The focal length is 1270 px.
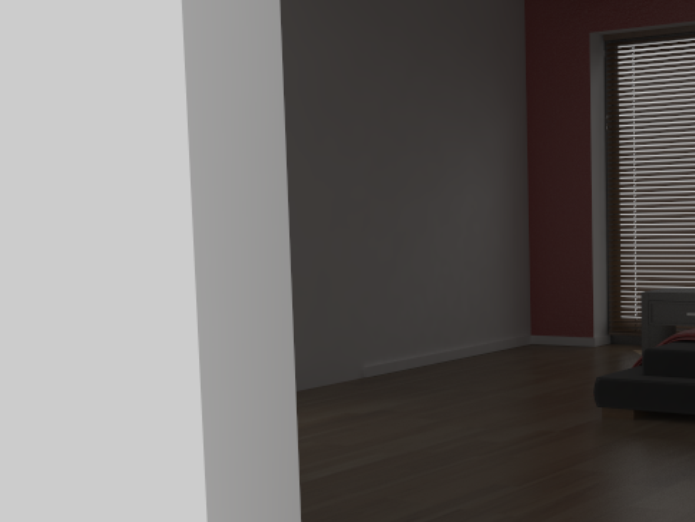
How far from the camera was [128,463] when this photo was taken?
191 centimetres

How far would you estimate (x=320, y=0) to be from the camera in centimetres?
711

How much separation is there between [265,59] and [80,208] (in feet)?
1.16

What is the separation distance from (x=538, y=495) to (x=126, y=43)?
2781 millimetres

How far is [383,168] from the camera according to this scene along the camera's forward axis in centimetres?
755

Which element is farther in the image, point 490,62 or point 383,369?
point 490,62

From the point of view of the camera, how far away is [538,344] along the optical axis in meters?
8.79

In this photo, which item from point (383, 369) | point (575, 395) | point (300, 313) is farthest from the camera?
point (383, 369)

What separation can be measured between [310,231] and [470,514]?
3.24 meters

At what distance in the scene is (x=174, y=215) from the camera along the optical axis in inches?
71.7

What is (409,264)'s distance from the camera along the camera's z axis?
25.4 feet

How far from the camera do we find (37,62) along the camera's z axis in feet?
6.52

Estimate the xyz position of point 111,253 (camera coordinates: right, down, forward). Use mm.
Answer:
(-346, -10, 1909)

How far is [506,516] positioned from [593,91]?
511 cm

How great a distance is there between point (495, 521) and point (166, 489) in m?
2.22

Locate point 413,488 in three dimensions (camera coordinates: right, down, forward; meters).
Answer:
(0.23, 0.80, 4.42)

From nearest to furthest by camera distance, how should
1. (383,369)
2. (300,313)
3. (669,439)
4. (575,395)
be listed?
(669,439) → (575,395) → (300,313) → (383,369)

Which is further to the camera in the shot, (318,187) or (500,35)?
(500,35)

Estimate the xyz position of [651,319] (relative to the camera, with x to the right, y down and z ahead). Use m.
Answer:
(1.87, 0.35, 7.70)

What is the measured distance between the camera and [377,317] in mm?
7510

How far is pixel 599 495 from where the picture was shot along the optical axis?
4191 mm

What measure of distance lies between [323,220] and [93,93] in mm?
5223

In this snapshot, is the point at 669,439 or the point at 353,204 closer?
the point at 669,439
